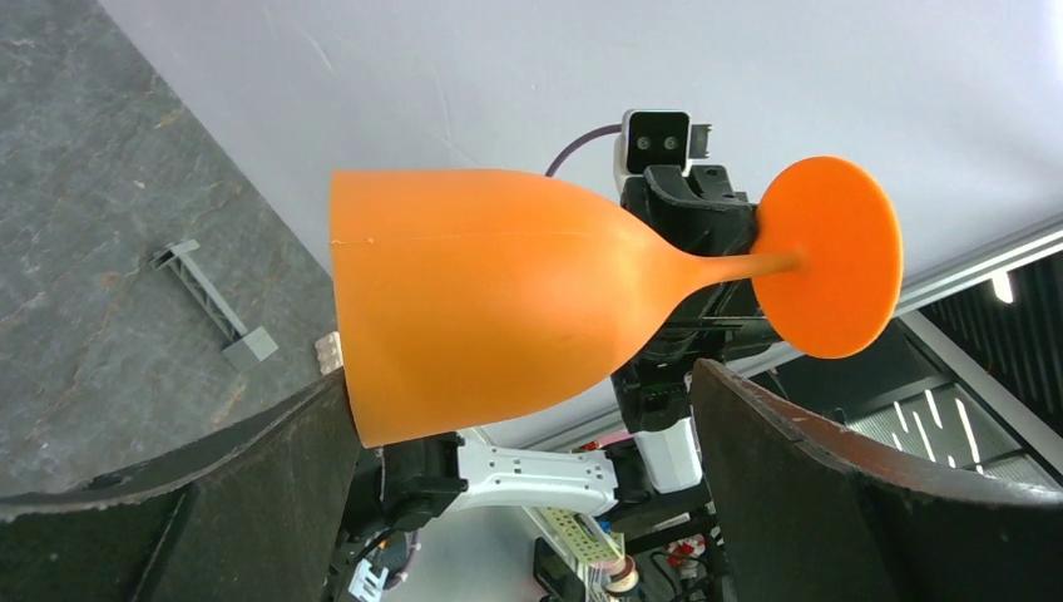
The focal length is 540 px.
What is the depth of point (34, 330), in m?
0.40
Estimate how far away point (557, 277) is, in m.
0.14
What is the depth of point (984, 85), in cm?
62.4
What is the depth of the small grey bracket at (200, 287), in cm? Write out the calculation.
Physical size ≈ 13.6 cm
Edges: (167, 245), (259, 362)
Size in pixels = sqrt((259 - 167)^2 + (362 - 245)^2) = 149 px
Distance from the camera = focal length * physical size / size in pixels = 540 * 13.6 / 149 = 49.3 cm
